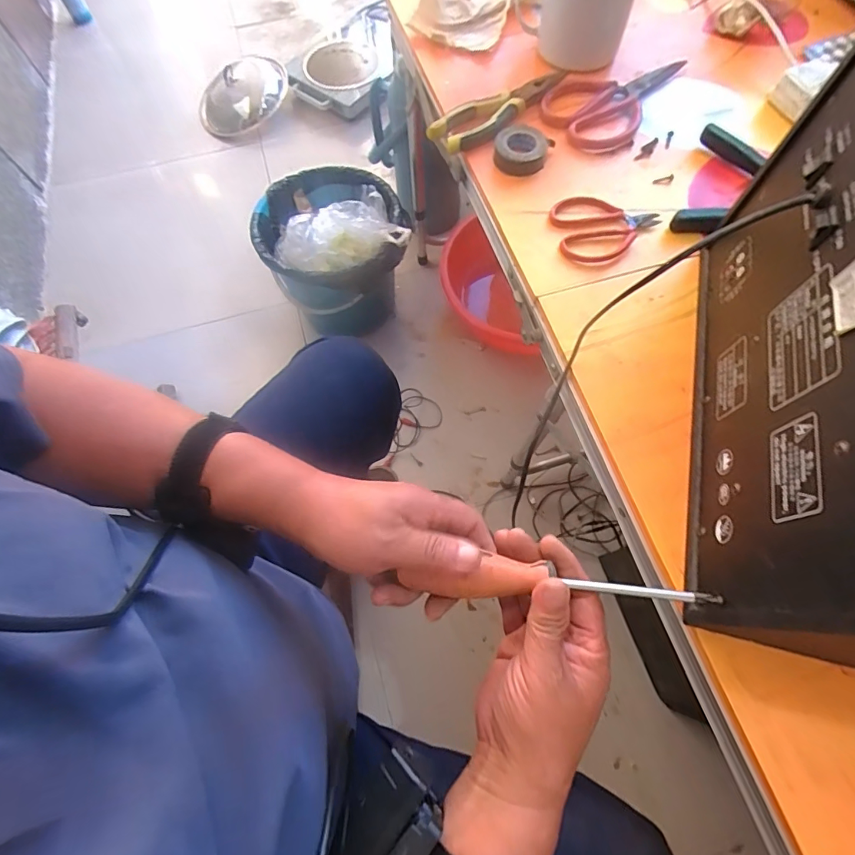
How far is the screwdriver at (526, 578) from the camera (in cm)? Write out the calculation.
Edge pixels: (409, 590), (720, 596)
True span parallel to the image plane ≈ 20.5 cm
Apparent span = √((720 - 409)² + (596 - 590)²) = 311 px
Focal length ≈ 450 px
Depth = focal length · true span / apparent span = 450 · 20.5 / 311 = 29.7 cm
